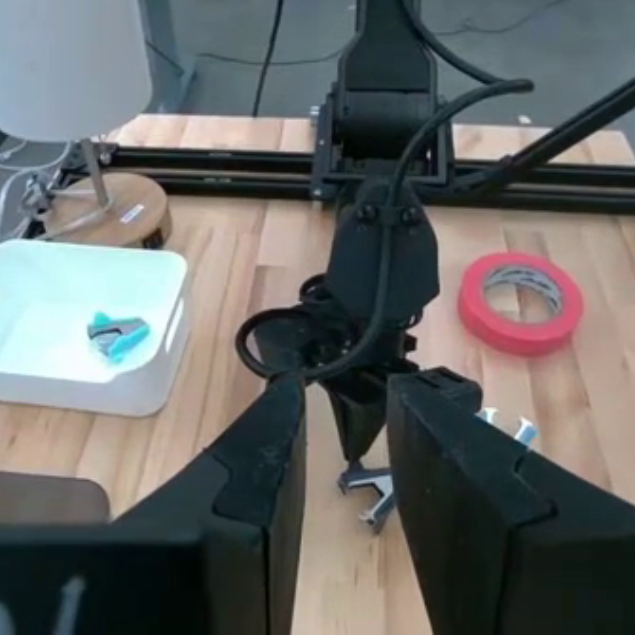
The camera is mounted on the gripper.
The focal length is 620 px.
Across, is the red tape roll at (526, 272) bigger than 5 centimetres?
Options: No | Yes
Yes
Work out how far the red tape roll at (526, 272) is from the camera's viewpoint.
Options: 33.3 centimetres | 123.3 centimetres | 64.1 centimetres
64.1 centimetres
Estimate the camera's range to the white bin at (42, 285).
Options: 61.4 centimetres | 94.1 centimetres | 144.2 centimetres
61.4 centimetres
